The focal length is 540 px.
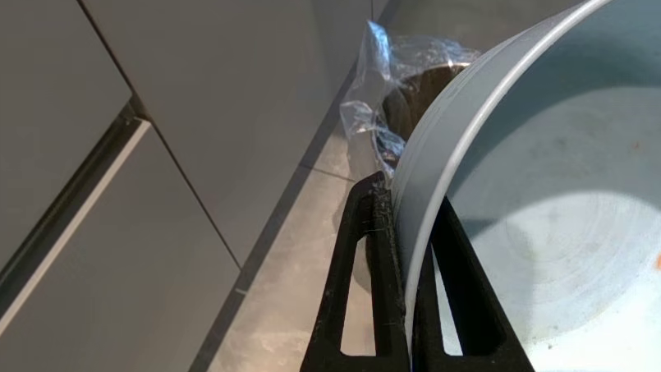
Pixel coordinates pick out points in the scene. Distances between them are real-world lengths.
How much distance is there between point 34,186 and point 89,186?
0.199 ft

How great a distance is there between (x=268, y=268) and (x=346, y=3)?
1.355 feet

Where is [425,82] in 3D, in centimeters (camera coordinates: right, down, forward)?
(11.0, -11.9, 62.2)

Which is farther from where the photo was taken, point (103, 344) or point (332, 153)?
point (332, 153)

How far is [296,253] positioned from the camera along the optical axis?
0.85m

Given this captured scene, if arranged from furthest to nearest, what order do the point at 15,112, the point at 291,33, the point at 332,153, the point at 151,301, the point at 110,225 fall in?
1. the point at 332,153
2. the point at 291,33
3. the point at 151,301
4. the point at 110,225
5. the point at 15,112

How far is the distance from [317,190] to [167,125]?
1.483ft

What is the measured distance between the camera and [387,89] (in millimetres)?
599

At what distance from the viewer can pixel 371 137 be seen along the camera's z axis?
0.57m

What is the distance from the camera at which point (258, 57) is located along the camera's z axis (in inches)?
23.34

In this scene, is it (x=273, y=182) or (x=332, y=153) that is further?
(x=332, y=153)

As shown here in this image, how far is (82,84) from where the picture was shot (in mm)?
377

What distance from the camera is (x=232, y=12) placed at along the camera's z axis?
20.46 inches

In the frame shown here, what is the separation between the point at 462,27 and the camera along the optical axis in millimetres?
1050

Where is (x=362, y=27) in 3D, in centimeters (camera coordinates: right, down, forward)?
(5.2, -25.3, 87.3)

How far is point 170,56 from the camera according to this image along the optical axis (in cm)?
45.6

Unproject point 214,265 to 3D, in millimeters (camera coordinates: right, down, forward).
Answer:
(-137, 95, 636)

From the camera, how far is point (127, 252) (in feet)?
1.55

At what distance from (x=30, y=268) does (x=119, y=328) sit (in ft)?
0.42

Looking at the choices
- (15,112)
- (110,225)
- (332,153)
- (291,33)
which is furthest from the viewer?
(332,153)

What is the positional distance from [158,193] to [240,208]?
0.18 m

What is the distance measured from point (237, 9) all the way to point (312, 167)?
1.409 ft

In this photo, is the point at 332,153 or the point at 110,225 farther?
the point at 332,153
